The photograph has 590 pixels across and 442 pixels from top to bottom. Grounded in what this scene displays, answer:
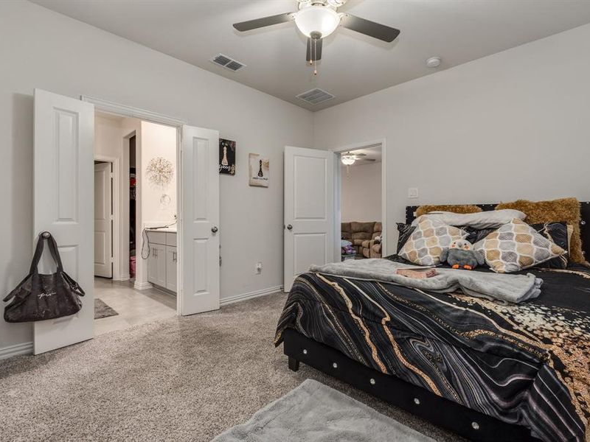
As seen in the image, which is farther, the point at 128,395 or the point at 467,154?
the point at 467,154

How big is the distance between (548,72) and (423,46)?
1149 millimetres

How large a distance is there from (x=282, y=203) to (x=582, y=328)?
11.6ft

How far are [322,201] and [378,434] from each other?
3.34m

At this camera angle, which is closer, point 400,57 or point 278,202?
point 400,57

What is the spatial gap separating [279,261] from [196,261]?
51.5 inches

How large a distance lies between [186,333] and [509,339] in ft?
8.08

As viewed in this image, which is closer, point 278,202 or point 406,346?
point 406,346

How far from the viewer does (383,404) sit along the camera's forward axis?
1.68m

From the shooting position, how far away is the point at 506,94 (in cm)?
307

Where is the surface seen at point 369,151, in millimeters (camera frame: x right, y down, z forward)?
(1749, -1629, 7151)

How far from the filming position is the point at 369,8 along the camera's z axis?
8.04ft

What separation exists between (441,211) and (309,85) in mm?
2223

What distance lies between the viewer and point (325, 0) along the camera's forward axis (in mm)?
2108

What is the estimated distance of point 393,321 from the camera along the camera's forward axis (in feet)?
4.89

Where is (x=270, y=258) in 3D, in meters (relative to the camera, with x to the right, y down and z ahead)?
(-0.34, 0.51, 4.21)

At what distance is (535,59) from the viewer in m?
2.89

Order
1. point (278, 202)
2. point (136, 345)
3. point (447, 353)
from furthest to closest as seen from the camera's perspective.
point (278, 202) > point (136, 345) > point (447, 353)

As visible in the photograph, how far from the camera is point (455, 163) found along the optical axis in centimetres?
342

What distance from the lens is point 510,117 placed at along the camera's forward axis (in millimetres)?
3041

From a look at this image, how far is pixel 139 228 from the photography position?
15.1ft

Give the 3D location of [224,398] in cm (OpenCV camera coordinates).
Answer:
(-40, 101, 174)

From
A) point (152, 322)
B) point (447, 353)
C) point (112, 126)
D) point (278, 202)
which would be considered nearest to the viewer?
point (447, 353)
